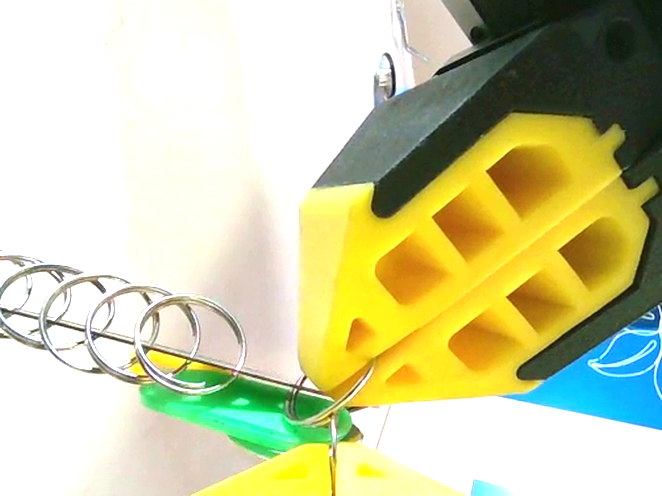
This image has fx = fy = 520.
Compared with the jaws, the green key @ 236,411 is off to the left.
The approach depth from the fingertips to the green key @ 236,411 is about 0.015 m.
